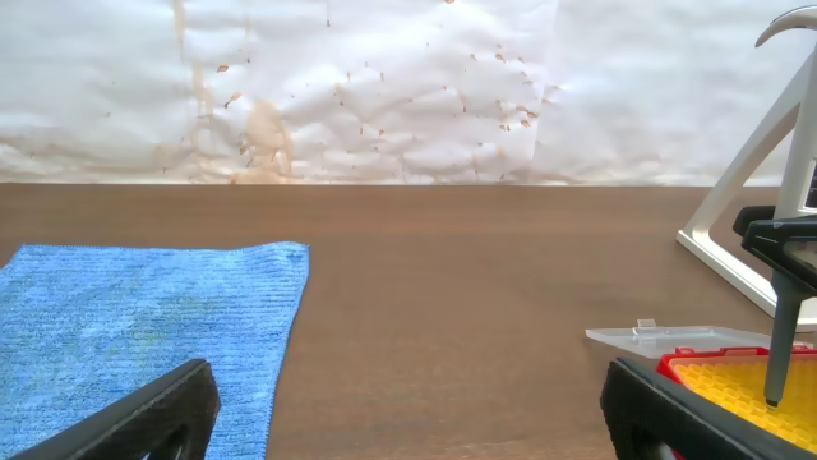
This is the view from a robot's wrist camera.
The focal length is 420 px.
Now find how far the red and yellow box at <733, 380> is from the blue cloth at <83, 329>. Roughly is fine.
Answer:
approx. 48 cm
